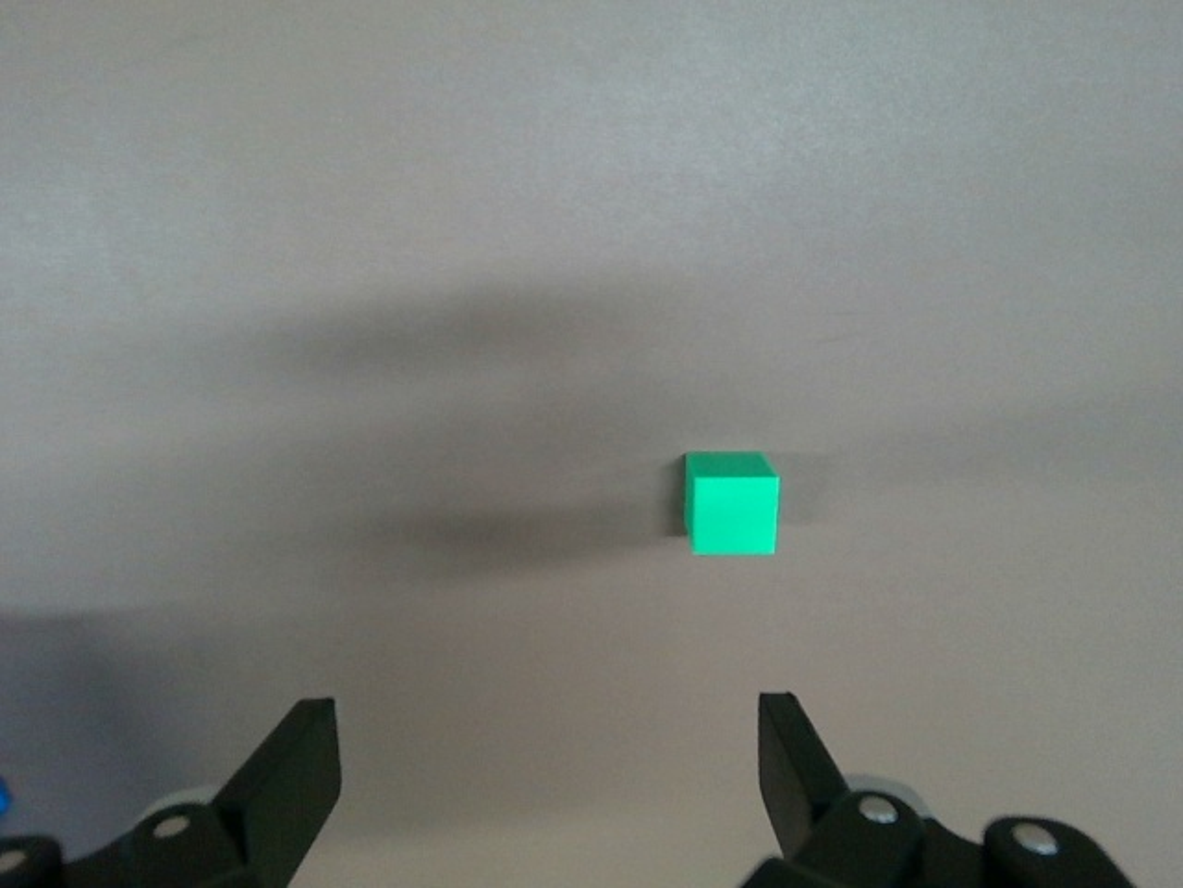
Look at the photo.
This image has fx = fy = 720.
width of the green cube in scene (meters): 0.04
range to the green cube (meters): 0.30
